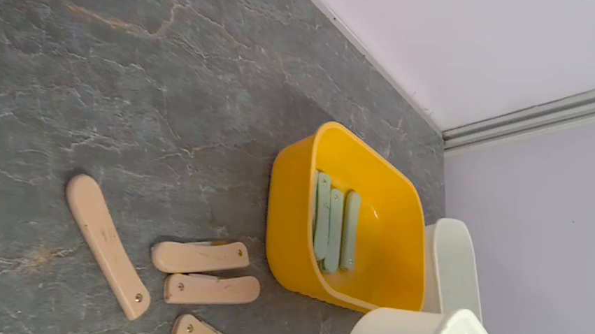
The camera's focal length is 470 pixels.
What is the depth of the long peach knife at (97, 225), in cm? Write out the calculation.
Actual size ~ 10.0 cm
Edge pixels: (75, 176), (139, 316)
Apparent size = sqrt((139 - 75)**2 + (316 - 176)**2) = 154 px
Depth = focal length * actual size / apparent size = 470 * 10.0 / 154 = 30.5 cm
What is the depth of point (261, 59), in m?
0.495
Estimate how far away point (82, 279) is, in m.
0.317
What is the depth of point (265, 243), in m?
0.465
